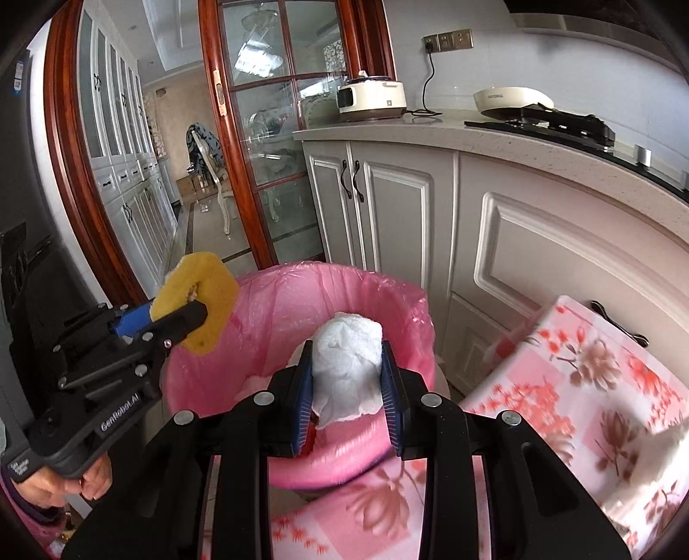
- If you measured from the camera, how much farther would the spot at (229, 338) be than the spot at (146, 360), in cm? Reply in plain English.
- 19.5 cm.
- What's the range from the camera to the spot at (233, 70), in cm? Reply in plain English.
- Somewhere near 79.9 cm.
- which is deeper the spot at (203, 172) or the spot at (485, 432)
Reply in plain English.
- The farther one is the spot at (203, 172).
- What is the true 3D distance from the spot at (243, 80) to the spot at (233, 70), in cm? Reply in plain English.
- Around 7.6 cm, point to point.
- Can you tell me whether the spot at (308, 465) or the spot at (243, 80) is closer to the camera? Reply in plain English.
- Should be the spot at (308, 465).
